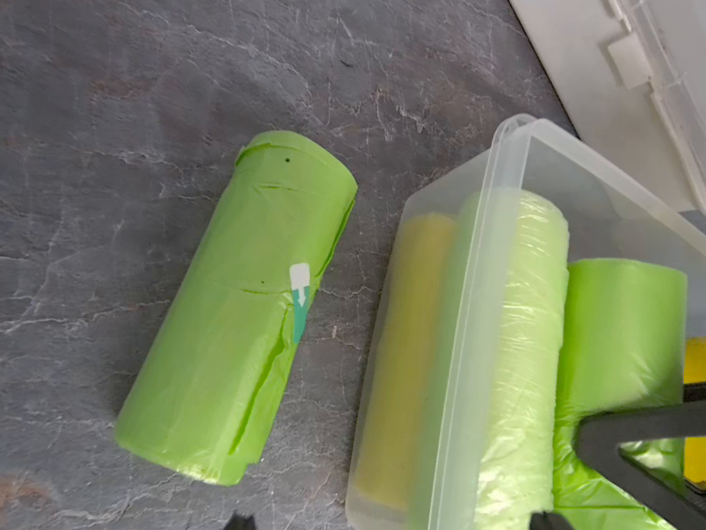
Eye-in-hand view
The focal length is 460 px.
(1) Give me the longest visible dimension of the green roll at <209, 386>. Give it in inches. Roughly is fine.
Solution: 5 inches
(2) Range to the storage box at <416, 473>, in inches? Roughly is fine.
Solution: 7 inches
(3) How much jaw opening does the green roll at <209, 386> require, in inches? Roughly is fine.
Solution: 2 inches
(4) What is the distance between the storage box at <416, 473> and the green roll at <209, 386>, measured point to point, in inches? Roughly is fine.
Solution: 3 inches
